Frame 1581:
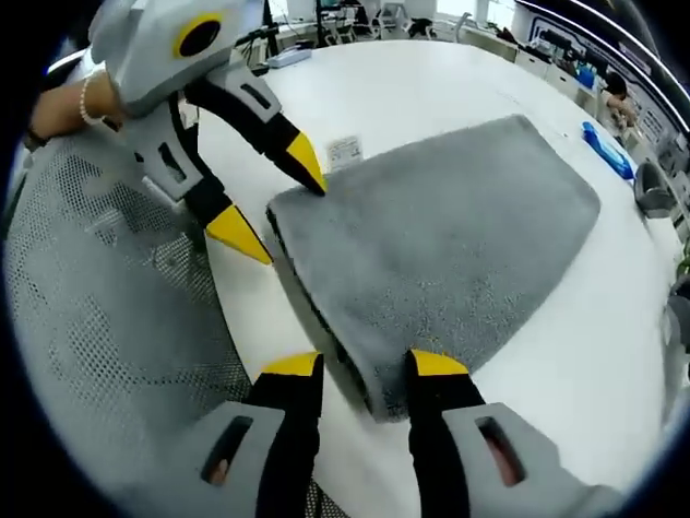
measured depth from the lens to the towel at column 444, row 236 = 6.1 inches.
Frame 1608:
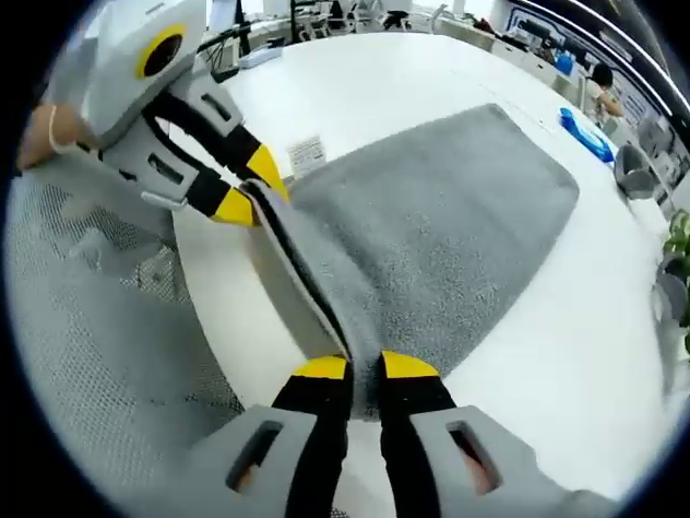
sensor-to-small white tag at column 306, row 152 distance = 6.5 inches.
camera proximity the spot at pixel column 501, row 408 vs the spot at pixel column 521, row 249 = The spot at pixel column 501, row 408.
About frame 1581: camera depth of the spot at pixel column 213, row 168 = 9.1 inches.
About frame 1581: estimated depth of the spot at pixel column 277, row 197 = 6.9 inches.
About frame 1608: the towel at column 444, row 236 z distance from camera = 6.0 inches.
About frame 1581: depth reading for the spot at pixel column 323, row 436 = 4.4 inches.
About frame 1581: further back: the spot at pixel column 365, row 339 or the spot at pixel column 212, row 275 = The spot at pixel column 212, row 275.
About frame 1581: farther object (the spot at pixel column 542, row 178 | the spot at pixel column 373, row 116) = The spot at pixel column 373, row 116.
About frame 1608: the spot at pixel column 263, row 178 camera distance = 5.8 inches.
